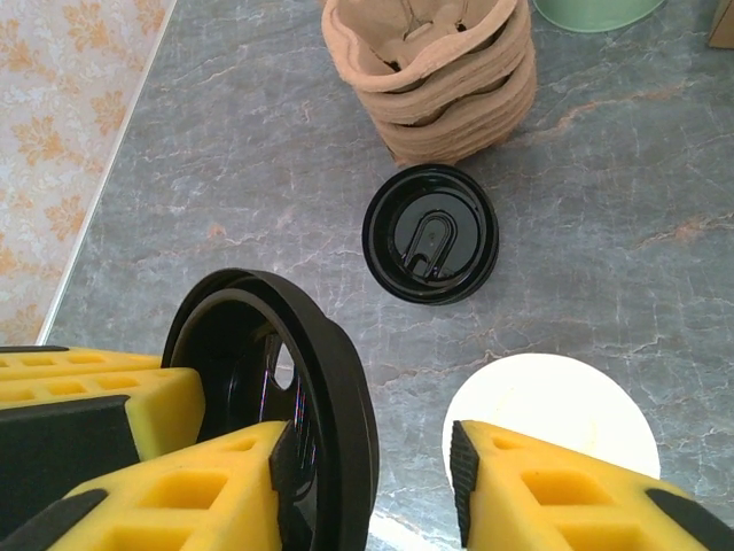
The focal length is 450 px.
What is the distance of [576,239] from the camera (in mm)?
311

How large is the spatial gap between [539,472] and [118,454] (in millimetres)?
91

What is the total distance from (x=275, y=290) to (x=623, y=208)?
11.16 inches

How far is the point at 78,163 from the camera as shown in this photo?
543 mm

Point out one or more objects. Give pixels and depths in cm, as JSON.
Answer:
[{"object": "black lid", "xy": [334, 374], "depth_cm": 9.2}, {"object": "takeout coffee cup", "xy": [539, 395], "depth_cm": 20.1}]

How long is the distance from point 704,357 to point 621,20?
9.53 inches

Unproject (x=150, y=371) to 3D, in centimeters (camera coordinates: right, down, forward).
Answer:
(-6.5, 2.9, 13.0)

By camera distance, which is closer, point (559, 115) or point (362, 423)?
point (362, 423)

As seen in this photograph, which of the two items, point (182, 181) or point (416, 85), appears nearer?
point (416, 85)

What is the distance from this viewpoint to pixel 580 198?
12.43 inches

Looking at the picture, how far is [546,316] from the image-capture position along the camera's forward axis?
1.011 feet

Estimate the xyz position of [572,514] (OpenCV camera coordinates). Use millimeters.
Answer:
(26, 32, 58)

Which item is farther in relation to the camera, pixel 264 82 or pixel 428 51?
pixel 264 82

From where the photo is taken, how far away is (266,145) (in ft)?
1.395

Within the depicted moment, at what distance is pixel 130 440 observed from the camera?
0.104 meters

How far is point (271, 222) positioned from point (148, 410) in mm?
309

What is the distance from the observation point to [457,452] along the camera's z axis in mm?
89

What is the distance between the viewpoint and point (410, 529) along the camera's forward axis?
311 millimetres
